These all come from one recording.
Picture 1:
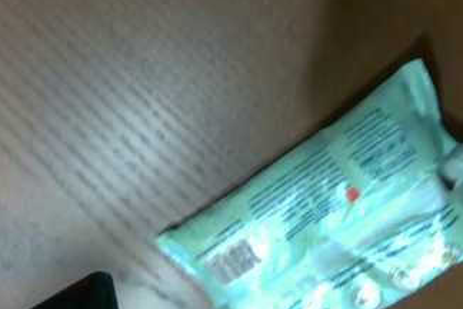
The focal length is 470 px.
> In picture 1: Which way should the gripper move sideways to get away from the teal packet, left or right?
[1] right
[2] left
2
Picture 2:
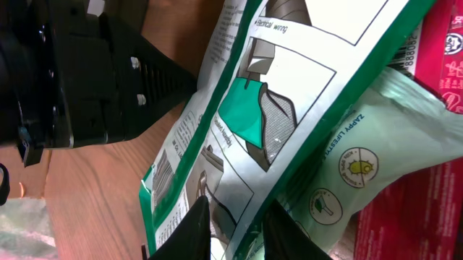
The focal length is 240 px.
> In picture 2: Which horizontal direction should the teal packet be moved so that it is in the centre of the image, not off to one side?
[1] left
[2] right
1
